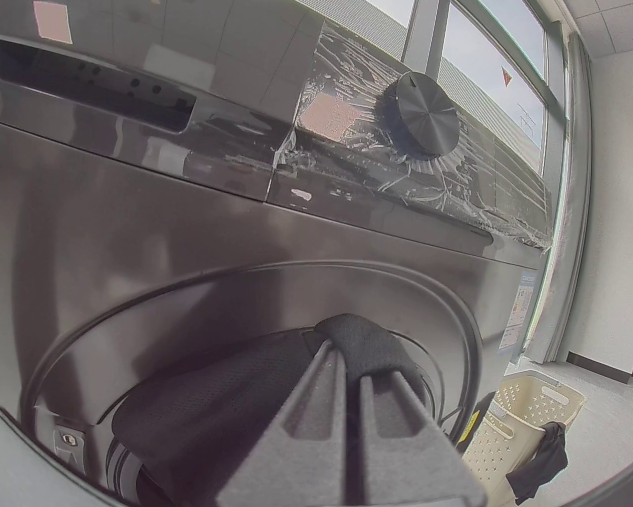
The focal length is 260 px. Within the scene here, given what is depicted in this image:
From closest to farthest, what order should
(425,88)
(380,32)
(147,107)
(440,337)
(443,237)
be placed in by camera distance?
1. (147,107)
2. (425,88)
3. (443,237)
4. (440,337)
5. (380,32)

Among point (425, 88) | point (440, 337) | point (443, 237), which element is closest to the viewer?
point (425, 88)

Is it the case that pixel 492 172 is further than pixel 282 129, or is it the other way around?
pixel 492 172

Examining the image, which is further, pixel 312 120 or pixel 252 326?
pixel 252 326

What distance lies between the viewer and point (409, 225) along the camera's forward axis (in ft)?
0.547

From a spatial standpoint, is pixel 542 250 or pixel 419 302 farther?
pixel 542 250

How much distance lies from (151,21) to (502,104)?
5.778 feet

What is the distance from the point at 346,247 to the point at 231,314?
0.077 m

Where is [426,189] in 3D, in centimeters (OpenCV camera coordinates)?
(7.2, -4.1, 15.8)

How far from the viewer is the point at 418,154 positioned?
14.3cm

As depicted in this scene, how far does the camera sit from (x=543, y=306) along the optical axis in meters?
1.586

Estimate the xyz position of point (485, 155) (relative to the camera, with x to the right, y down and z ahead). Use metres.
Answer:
(0.147, -0.081, 0.186)

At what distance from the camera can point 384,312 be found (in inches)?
7.62

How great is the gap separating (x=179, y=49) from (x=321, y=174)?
0.303 ft

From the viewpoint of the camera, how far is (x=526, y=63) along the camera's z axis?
111.5 cm

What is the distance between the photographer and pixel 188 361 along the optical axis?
0.478 feet

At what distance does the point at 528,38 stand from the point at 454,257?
2.344 metres

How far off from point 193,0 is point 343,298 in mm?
195

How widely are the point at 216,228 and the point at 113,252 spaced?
0.168 feet

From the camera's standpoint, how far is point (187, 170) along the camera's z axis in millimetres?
110

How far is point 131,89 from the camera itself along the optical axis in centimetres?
8.6

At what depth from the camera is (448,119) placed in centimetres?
14.3

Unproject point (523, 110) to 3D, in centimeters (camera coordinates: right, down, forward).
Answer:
(141.0, -92.0, 125.5)
